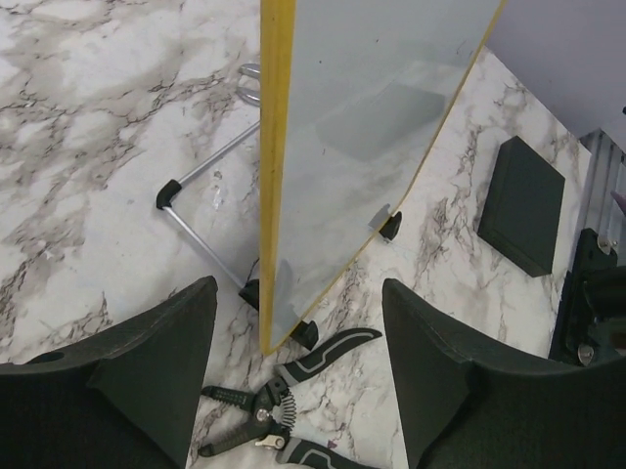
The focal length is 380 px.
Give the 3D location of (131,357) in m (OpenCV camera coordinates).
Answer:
(-0.038, 0.025, 0.079)

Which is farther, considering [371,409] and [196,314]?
[371,409]

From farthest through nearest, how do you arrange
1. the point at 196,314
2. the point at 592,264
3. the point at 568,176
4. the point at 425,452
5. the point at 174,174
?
the point at 568,176
the point at 592,264
the point at 174,174
the point at 196,314
the point at 425,452

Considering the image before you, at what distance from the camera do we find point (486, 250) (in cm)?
45.4

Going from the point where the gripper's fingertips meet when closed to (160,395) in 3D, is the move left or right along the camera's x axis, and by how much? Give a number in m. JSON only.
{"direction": "left", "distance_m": 0.032}

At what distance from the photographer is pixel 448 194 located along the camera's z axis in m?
0.45

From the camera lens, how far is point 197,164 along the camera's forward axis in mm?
329

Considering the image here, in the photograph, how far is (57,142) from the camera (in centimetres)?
28.6

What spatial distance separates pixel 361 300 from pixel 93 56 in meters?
0.31

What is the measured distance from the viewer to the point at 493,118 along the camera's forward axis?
1.759 ft

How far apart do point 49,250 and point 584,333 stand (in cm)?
57.7

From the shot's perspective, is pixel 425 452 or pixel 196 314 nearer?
pixel 425 452

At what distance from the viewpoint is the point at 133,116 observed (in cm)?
31.6

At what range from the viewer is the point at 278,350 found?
12.36 inches

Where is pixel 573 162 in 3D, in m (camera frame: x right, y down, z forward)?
(0.404, -0.120, 0.595)

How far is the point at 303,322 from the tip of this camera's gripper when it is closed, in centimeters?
16.6

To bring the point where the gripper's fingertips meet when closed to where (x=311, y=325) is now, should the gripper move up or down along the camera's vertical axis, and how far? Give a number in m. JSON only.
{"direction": "down", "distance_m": 0.049}

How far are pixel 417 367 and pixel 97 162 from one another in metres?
0.29

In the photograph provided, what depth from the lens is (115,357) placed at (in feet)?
0.24

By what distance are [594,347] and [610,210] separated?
0.822 ft

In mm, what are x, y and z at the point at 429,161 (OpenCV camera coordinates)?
(135, -92, 455)

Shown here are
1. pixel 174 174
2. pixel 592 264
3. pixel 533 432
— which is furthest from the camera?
pixel 592 264

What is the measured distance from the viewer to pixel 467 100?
1.710ft

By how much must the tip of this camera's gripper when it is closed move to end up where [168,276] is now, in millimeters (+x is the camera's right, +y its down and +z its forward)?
(-106, 9, 144)

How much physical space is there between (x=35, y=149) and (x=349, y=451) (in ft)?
1.11

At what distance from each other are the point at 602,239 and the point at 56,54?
69.0 cm

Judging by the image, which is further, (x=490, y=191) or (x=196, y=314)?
(x=490, y=191)
